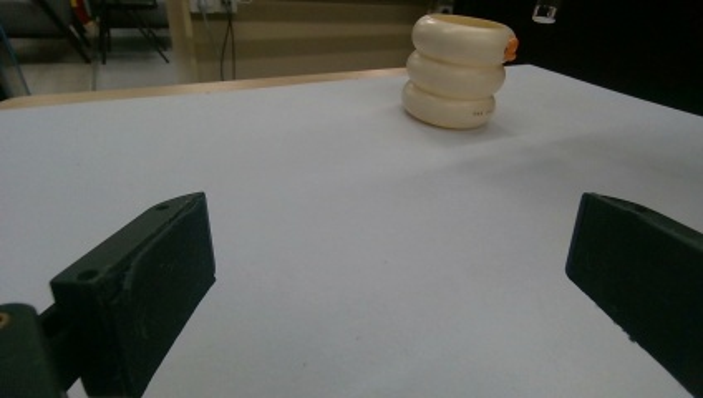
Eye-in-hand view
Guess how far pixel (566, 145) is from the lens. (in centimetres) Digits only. 37.6
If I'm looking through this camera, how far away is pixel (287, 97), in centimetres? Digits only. 41.7
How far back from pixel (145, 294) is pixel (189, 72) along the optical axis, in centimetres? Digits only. 143.7
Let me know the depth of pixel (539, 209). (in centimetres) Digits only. 26.5
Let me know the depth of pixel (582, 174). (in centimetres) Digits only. 32.1
